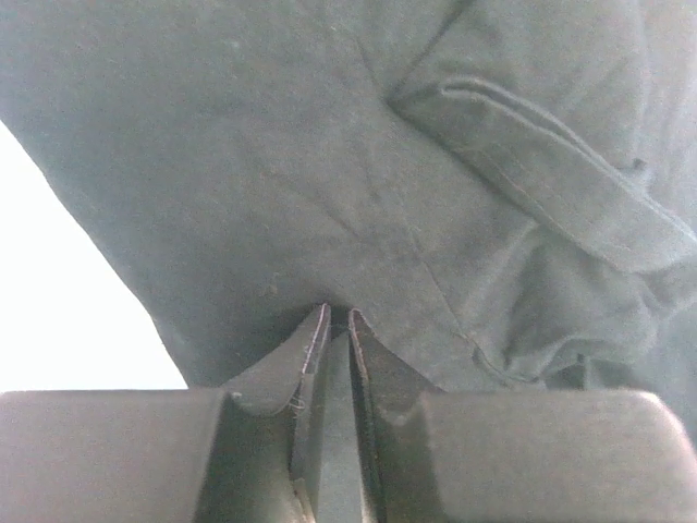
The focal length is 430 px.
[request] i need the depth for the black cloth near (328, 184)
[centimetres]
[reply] Maybe 13.4cm.
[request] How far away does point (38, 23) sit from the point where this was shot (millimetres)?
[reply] 100mm.
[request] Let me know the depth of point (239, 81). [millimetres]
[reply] It's about 119mm away.
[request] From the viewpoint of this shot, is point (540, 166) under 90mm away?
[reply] no
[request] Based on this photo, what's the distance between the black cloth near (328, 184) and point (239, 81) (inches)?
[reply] About 1.5in, straight-line.
